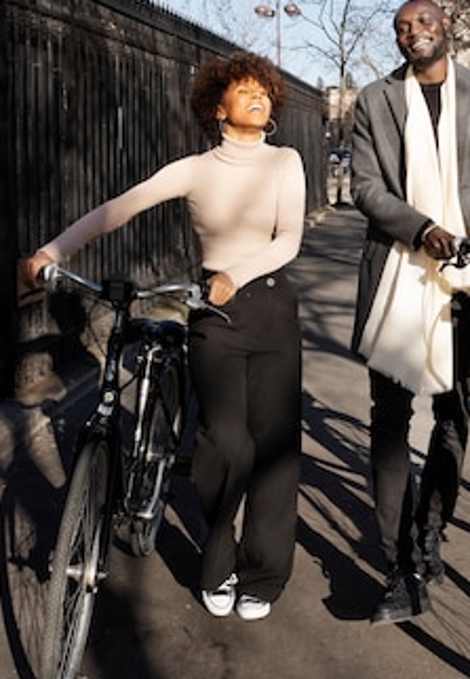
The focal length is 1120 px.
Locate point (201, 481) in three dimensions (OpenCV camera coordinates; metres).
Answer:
(-0.11, 0.46, 3.74)

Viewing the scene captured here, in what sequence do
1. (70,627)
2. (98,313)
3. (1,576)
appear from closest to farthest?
(70,627) → (1,576) → (98,313)

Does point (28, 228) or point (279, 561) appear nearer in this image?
point (279, 561)

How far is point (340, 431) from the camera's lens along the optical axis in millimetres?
6333

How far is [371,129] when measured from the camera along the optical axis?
3815mm

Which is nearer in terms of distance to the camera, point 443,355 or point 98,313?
point 443,355

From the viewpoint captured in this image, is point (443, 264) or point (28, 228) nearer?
point (443, 264)

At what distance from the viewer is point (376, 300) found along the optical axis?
3.82 m

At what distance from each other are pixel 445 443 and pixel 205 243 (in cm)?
106

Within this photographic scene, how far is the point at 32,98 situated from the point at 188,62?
478 cm

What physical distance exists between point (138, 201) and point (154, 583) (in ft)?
4.72

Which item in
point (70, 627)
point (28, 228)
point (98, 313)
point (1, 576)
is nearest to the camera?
point (70, 627)

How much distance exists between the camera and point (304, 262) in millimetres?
14888

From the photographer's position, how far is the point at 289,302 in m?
3.77

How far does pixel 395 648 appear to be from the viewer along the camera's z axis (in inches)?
143

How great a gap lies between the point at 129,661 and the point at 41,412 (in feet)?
9.37

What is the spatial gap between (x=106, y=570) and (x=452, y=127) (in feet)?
5.89

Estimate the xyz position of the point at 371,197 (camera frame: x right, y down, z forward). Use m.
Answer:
(0.46, -0.47, 3.70)

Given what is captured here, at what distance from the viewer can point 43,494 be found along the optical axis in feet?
16.8

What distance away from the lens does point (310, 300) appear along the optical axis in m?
11.4

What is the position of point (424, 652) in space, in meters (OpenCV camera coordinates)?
(0.59, 0.97, 3.61)

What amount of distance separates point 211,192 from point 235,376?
60 cm

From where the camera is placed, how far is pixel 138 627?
382cm
